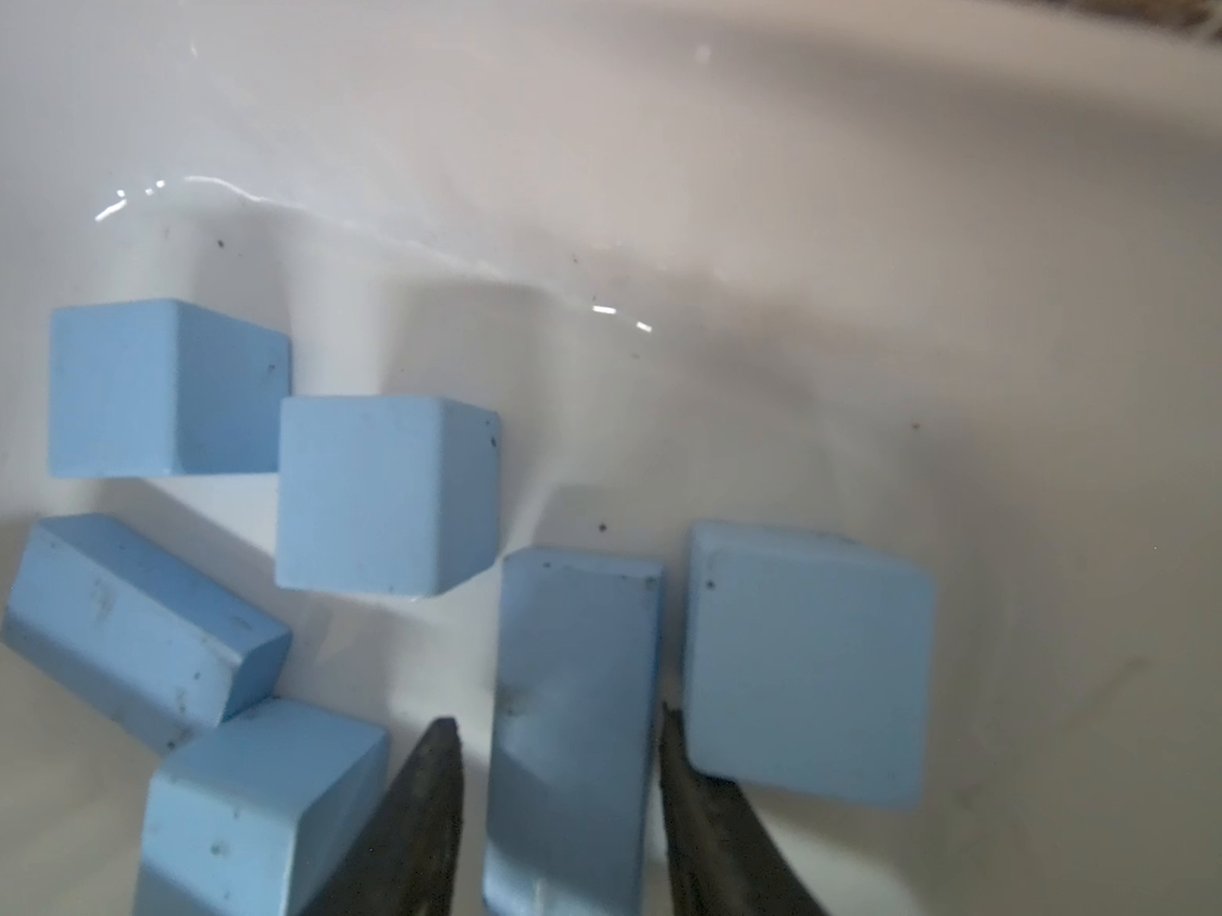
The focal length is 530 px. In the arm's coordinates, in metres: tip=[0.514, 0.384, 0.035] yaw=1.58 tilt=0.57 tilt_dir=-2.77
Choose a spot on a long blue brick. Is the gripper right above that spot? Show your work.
Long blue brick: pixel (572, 670)
Where the gripper would land: (563, 743)
Error right in the image ≈ 0.001 m
Error up in the image ≈ 0.012 m
Image right, in the arm's axes = (cos(yaw), sin(yaw)) = (cos(1.58), sin(1.58)) = (-0.009, 1.000)
Image up, in the arm's axes = (-sin(yaw), cos(yaw)) = (-1.000, -0.009)
Move = error right * image right + error up * image up = 0.001 * (-0.009, 1.000) + 0.012 * (-1.000, -0.009) = (-0.012, 0.001) m
Target = tip + move = (0.514, 0.384) + (-0.012, 0.001) = (0.502, 0.385) m
Distance to move = sqrt((-0.012)^2 + 0.001^2) = 0.012 m
Lined up (within 0.02 m)? 0.012 < 0.02, so yes
